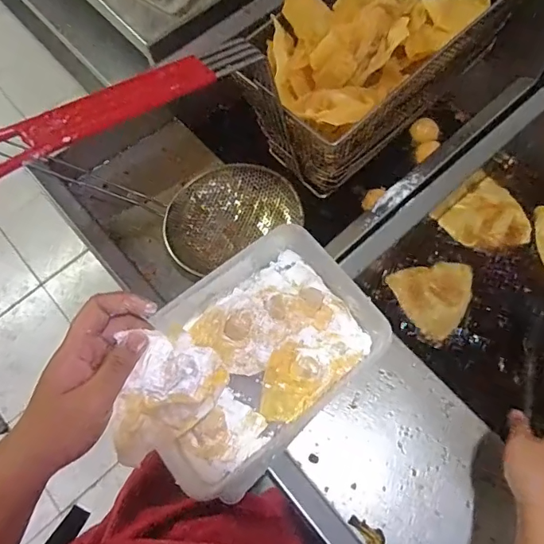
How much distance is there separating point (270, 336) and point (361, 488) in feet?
0.690

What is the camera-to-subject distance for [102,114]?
0.998 feet

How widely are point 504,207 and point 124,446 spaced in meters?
0.632

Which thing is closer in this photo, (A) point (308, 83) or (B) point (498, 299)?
(A) point (308, 83)

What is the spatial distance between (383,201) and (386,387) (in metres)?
0.233

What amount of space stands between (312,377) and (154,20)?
2.038 feet

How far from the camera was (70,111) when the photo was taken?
30.4 cm

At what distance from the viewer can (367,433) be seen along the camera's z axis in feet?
1.820

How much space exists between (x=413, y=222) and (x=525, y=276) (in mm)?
227

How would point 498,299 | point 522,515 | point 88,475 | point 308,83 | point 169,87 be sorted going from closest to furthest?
point 169,87
point 522,515
point 308,83
point 498,299
point 88,475

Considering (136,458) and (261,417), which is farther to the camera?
(261,417)

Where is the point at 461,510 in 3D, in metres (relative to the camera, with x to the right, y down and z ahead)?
(0.213, 0.267, 0.515)

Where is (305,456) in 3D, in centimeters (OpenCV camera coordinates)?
(4.0, 21.4, 54.0)

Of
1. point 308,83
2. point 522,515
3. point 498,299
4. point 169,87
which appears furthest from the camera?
point 498,299

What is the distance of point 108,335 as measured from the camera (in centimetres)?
34.2

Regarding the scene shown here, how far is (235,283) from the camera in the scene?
1.655 ft

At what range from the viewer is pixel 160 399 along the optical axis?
340mm

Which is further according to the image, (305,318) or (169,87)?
(305,318)

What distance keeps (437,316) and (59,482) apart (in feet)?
3.197

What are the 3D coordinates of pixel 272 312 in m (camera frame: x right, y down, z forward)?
(0.001, 0.044, 0.504)

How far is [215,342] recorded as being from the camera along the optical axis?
0.498 m

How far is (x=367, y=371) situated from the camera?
578 mm

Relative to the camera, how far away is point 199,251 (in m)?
0.639
